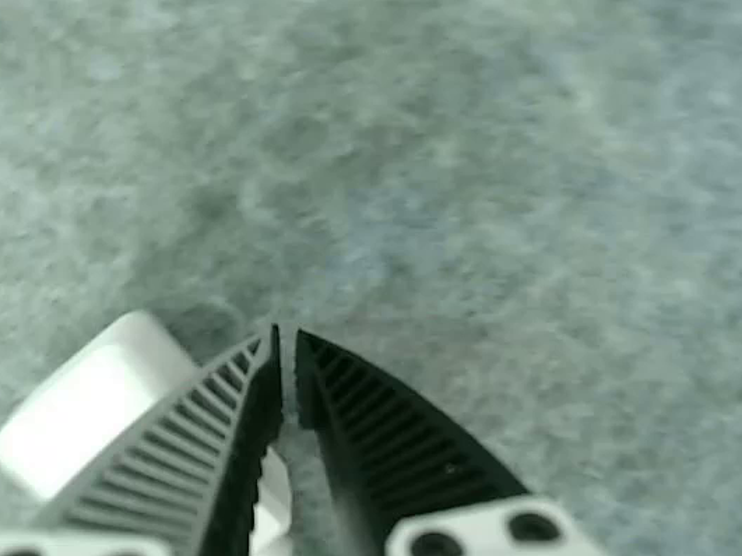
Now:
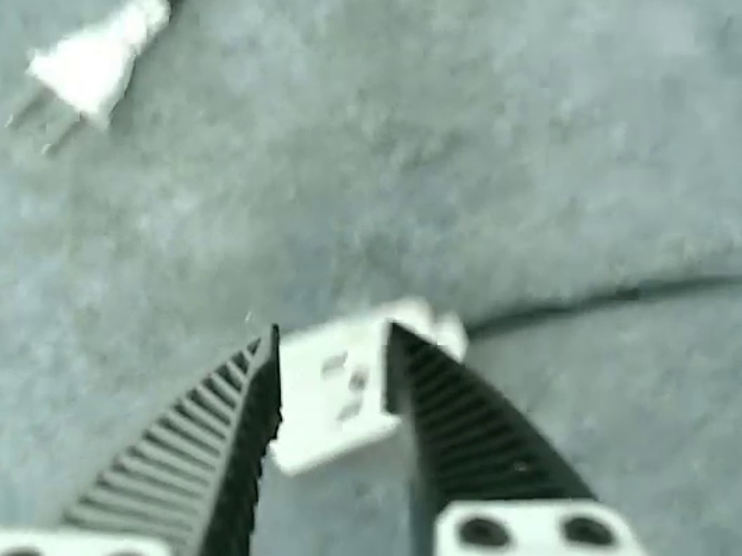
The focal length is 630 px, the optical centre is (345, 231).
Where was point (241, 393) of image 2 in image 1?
on the gripper
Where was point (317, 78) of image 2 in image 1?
out of view
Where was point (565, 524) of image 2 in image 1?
on the gripper
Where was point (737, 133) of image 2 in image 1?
[626, 112]
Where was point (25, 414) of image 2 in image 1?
out of view
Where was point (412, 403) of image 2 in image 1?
on the gripper
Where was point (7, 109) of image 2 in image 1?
out of view
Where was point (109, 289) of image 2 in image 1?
out of view
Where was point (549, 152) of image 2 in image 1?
[351, 207]
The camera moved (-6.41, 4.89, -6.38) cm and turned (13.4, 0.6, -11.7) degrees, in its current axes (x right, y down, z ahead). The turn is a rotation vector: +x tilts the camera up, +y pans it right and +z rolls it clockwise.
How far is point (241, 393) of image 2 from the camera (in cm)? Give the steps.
In image 1: it moves with the camera, so can't triangulate
Estimated depth: about 10.4 cm
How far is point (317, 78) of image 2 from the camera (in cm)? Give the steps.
In image 1: out of view, so can't triangulate
Estimated depth: about 18.8 cm
